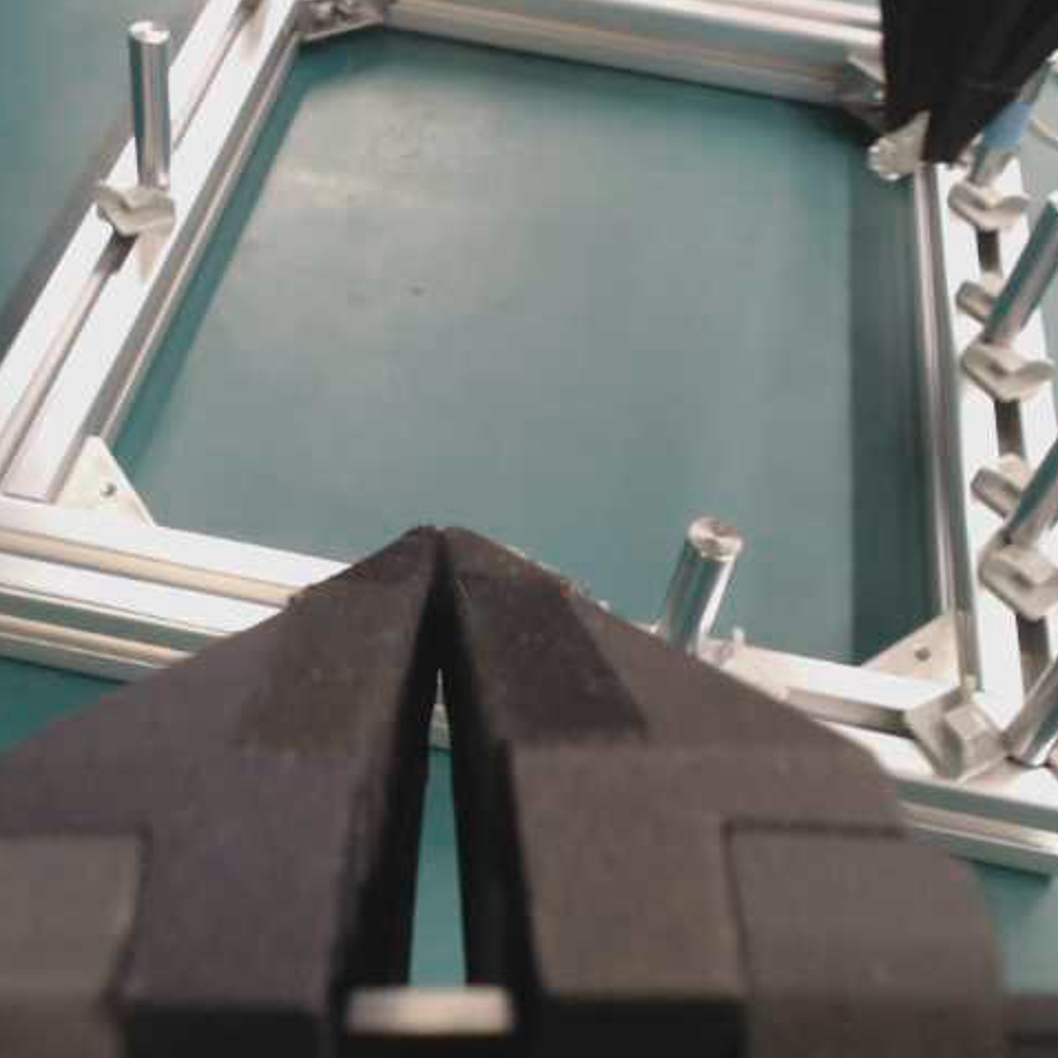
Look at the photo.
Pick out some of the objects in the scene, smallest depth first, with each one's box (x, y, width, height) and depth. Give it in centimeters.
1. silver metal rod: [657, 516, 87, 137], 31.6 cm
2. silver metal rod: [128, 20, 42, 168], 41.2 cm
3. silver metal rod: [965, 62, 86, 126], 47.3 cm

